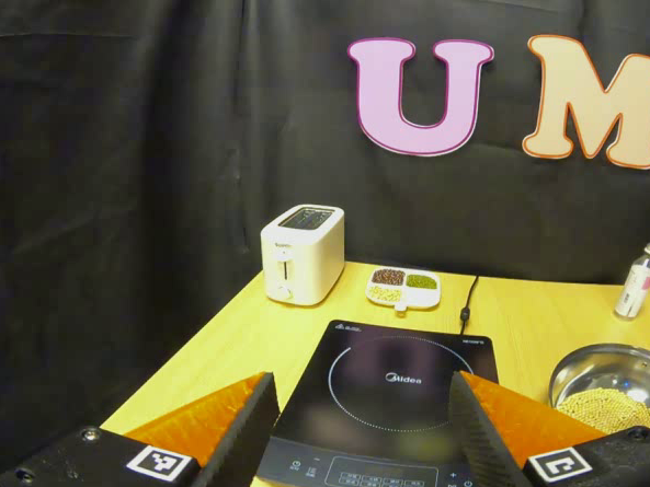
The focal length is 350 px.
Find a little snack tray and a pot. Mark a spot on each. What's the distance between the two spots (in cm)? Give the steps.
Little snack tray: at (402, 286), depth ≈ 72.2 cm
Pot: at (616, 384), depth ≈ 36.4 cm
Difference in the image plane ≈ 31.2 cm
Depth difference = 72.2 - 36.4 = 35.8 cm
Total distance = sqrt(difference in the image plane^2 + depth difference^2) = sqrt(31.2^2 + 35.8^2) = 47.5 cm
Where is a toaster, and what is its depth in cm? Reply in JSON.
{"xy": [301, 255], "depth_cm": 60.8}
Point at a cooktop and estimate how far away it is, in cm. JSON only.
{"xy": [383, 409], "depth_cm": 37.0}
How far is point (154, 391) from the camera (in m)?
0.377
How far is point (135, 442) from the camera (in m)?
0.060
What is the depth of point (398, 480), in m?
0.266
